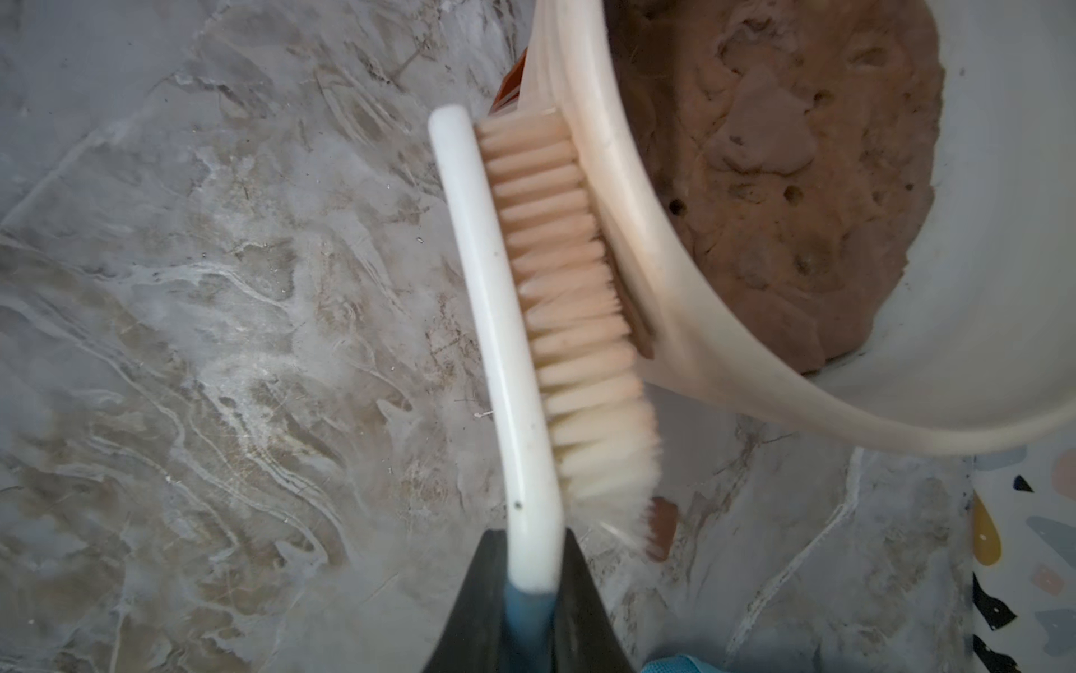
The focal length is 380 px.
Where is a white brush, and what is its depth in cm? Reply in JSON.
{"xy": [495, 303], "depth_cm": 7.0}
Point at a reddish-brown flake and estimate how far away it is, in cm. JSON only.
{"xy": [663, 528], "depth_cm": 26.3}
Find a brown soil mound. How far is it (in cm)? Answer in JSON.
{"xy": [786, 174], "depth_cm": 15.0}
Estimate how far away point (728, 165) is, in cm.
14.7
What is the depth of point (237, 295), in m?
0.217
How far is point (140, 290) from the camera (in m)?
0.208
